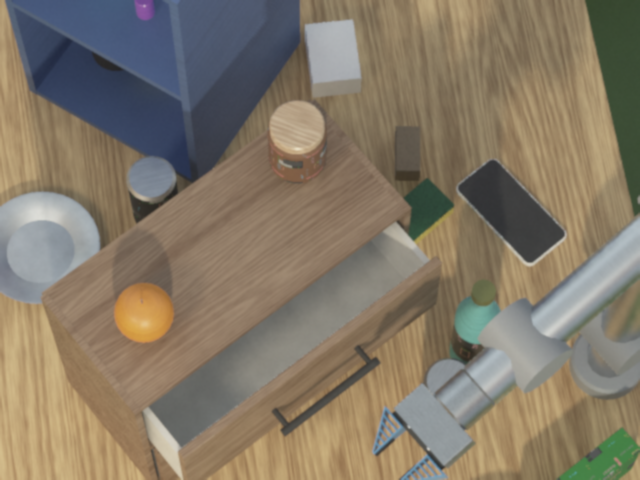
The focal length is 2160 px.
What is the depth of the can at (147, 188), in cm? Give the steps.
Actual size: about 6.4 cm
Opposite edges: (129, 192), (176, 183)
Size in the image = sqrt((176 - 129)^2 + (192 - 183)^2) = 48 px
Distance from the camera = focal length * actual size / size in the image = 2160 * 6.4 / 48 = 288.0 cm
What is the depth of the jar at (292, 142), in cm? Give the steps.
Actual size: about 7.0 cm
Opposite edges: (268, 142), (326, 142)
Size in the image = 326 - 268 = 58 px
Distance from the camera = focal length * actual size / size in the image = 2160 * 7.0 / 58 = 260.7 cm
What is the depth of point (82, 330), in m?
2.59
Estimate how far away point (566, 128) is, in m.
3.05
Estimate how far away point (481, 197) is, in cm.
300.1
